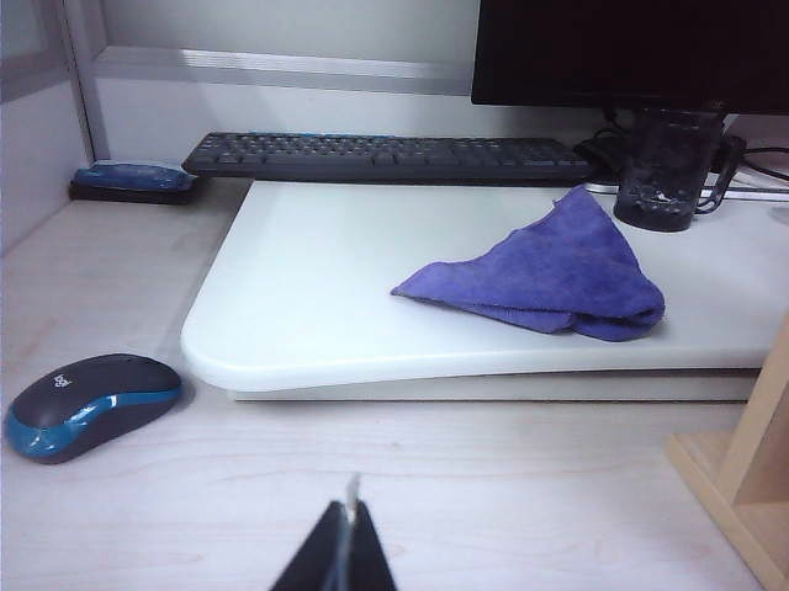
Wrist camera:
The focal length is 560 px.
If the gripper moves 400 mm in the direction it points, is it still short of the purple cloth at (543, 277), or not?
no
If the gripper moves 90 mm in the direction it points, is it still short of the mouse at (89, 403), or not?
yes
If the gripper moves 450 mm in the direction it points, is it still short of the white raised board at (308, 333), or not?
no
Where does the mouse at (89, 403) sit, left or right, with respect to the gripper?
left
Does reaching the purple cloth at (543, 277) mean moving the hand left or right?
right
The white raised board at (308, 333) sideways from the fingers: how far, in millimetres?
53 mm left
